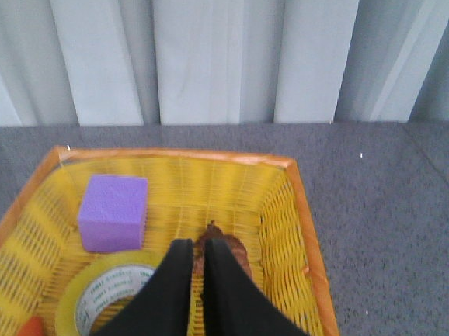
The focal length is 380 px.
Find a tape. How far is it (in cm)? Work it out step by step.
Position in the image: (116, 276)
Edges: (83, 270), (111, 302)
Size in pixels = sqrt((111 - 83)^2 + (302 - 270)^2) = 43 px
True size ≈ 3.7 cm
Depth = focal length * true size / size in pixels = 380 * 3.7 / 43 = 32.7 cm
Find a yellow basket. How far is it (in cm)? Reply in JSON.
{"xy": [252, 195], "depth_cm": 45.0}
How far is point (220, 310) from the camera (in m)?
0.081
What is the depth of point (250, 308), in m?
0.075
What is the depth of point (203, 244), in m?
0.396
